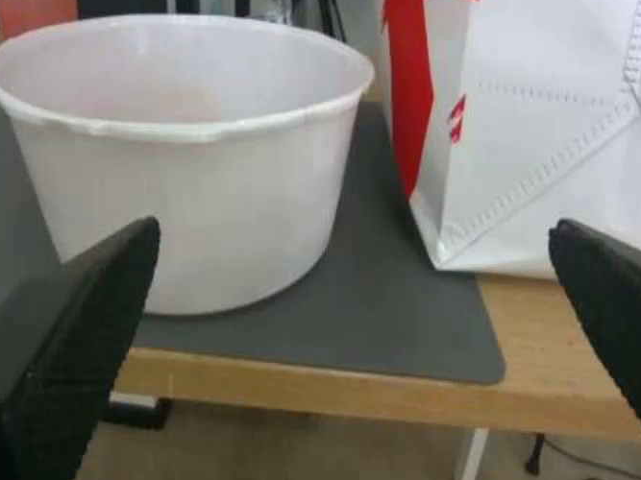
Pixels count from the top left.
### Which is nearer to the camera, would you say: the point at (580, 262) or the takeout bag near (582, 70)?
The point at (580, 262).

### From the point at (68, 230), how far is the point at (520, 205)? Round it.
Approximately 10 inches.

### Tell me if the point at (520, 205) is beyond 5 inches from the camera. True or false?
True.

### Can you tell if the point at (315, 68) is more than 29 inches away from the camera? True or false?
False.

### Along the viewing direction, how far away is the point at (368, 233)? Round it.
Approximately 14 inches.

